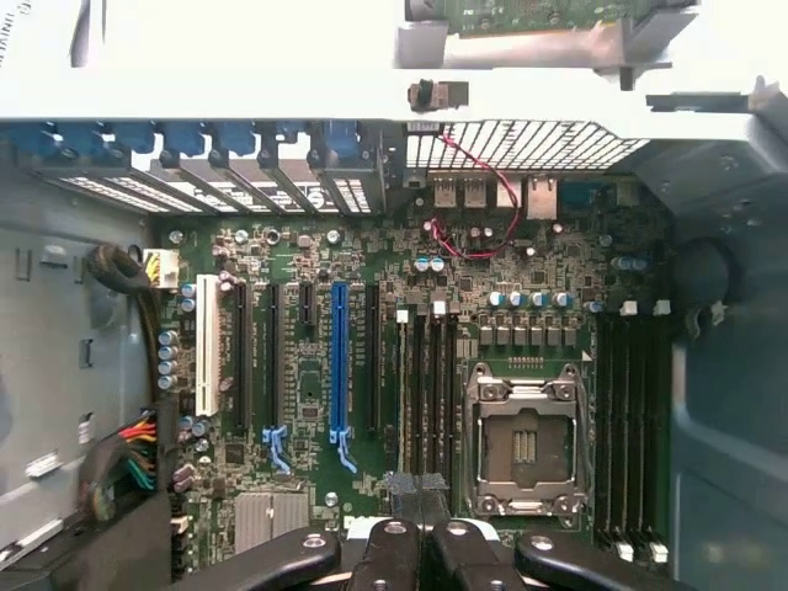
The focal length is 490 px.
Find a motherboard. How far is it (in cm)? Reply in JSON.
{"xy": [346, 357], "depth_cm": 30.3}
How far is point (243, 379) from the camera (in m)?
0.299
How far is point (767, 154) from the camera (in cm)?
17.3
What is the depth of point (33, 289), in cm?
21.3
